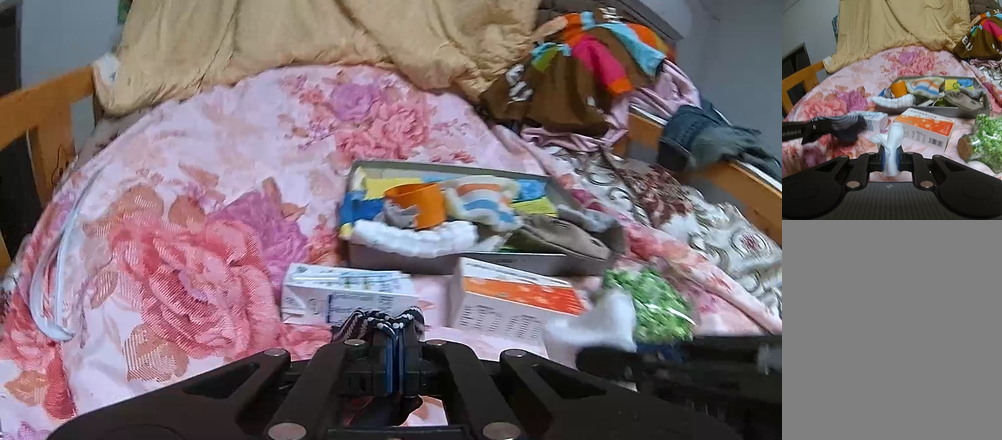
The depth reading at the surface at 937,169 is 73 mm.
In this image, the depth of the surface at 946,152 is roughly 230 mm.
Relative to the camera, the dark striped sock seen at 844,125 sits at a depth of 234 mm.
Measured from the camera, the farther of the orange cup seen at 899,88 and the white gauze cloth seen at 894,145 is the orange cup.
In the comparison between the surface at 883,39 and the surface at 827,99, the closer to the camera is the surface at 827,99.
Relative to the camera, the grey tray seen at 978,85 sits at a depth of 405 mm.
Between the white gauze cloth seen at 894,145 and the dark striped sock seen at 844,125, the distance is 143 mm.
